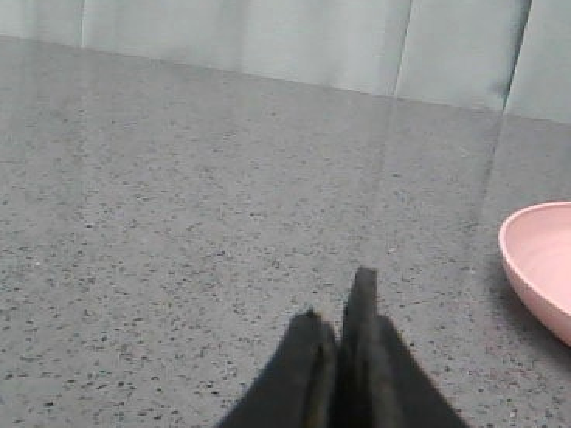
The camera sees point (354, 56) at a depth of 30.0 inches.
Between point (236, 385) and point (208, 231), the one lying at greater depth is point (208, 231).
The camera sees point (484, 11) at a depth of 28.8 inches.
Point (154, 427) has a depth from the camera of 10.0 inches.
The distance from point (484, 11) to point (478, 326) is 18.9 inches.
From the viewpoint of this photo, point (107, 208) is 16.4 inches away.
Straight-line distance, point (154, 427) to point (354, 56): 22.3 inches.
Point (478, 326) appears at a camera distance of 13.3 inches.
